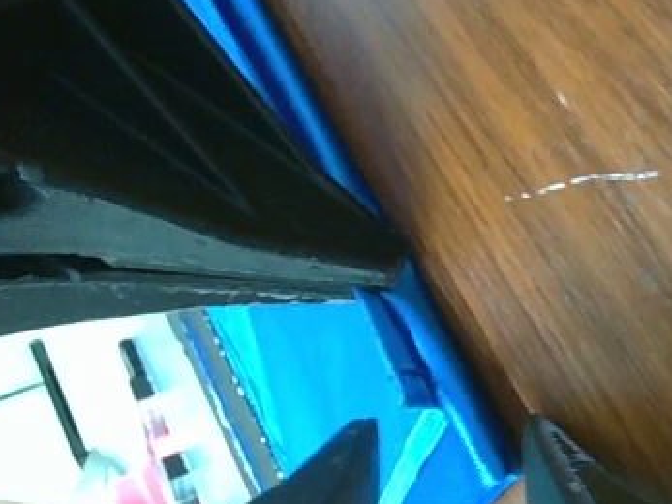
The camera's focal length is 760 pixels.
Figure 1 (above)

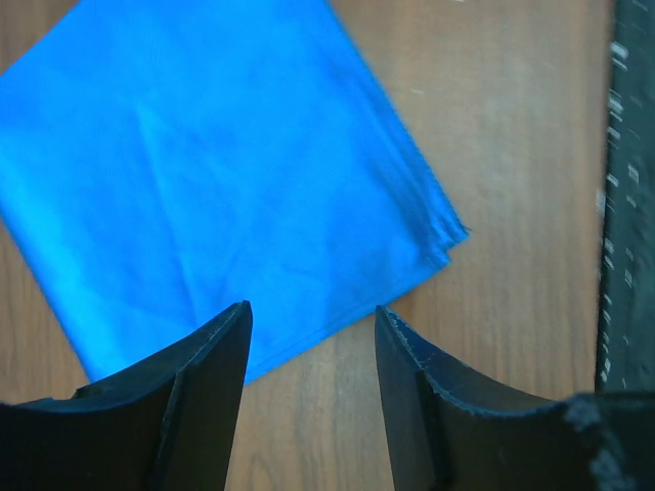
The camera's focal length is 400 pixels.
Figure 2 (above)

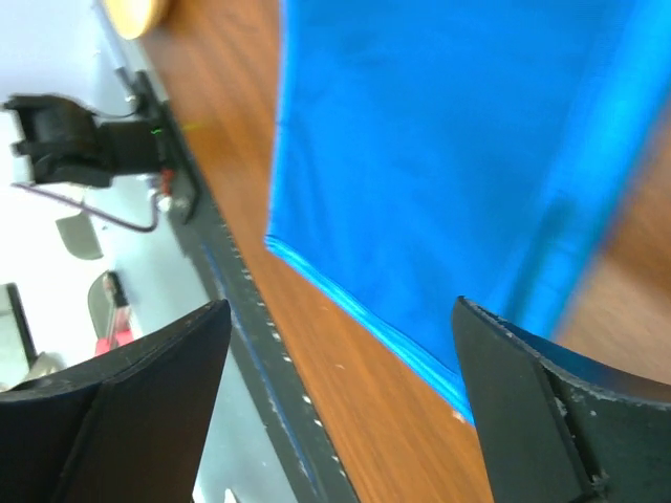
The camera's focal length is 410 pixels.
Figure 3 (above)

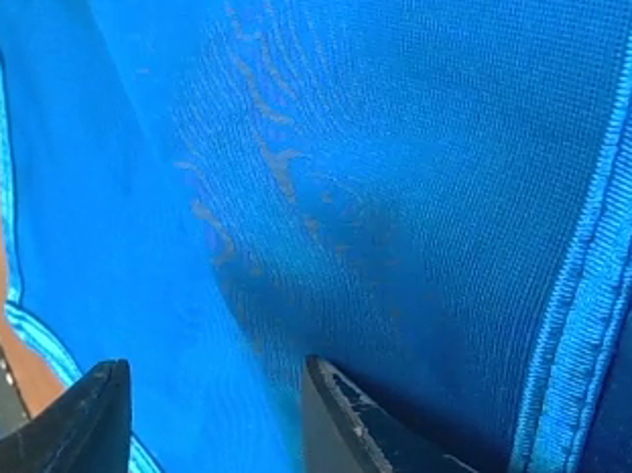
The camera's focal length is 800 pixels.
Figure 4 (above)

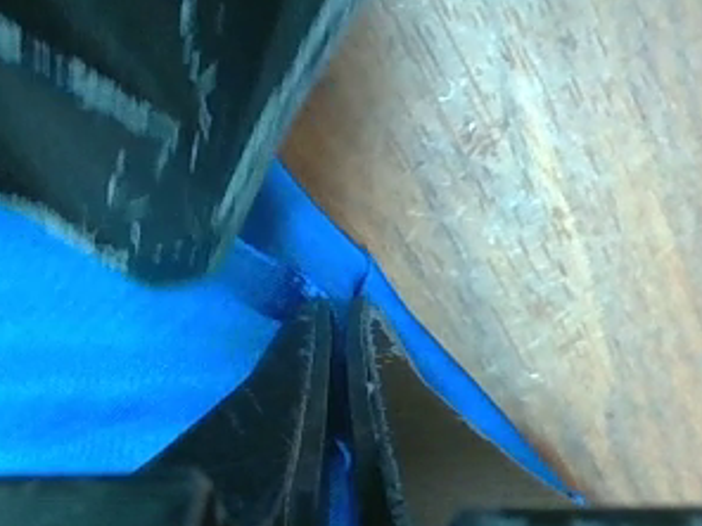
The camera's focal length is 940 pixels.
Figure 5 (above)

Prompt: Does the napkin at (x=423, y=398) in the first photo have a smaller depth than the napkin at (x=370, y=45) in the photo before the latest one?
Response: no

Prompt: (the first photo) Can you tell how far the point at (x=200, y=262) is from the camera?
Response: 14.5 centimetres

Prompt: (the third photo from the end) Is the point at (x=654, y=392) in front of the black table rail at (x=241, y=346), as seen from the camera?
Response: yes

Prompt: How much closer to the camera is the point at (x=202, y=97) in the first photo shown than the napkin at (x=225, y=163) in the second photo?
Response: 6.1 centimetres

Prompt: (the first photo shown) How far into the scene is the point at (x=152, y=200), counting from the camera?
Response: 13.8 centimetres

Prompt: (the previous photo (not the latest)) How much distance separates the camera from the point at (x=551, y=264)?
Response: 10.3 centimetres

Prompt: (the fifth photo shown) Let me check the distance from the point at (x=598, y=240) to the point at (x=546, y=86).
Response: 2.8 centimetres

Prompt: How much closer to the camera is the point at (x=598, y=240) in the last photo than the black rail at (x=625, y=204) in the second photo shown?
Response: 3.1 centimetres

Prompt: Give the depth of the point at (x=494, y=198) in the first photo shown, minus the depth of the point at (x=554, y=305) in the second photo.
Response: -6.4 centimetres

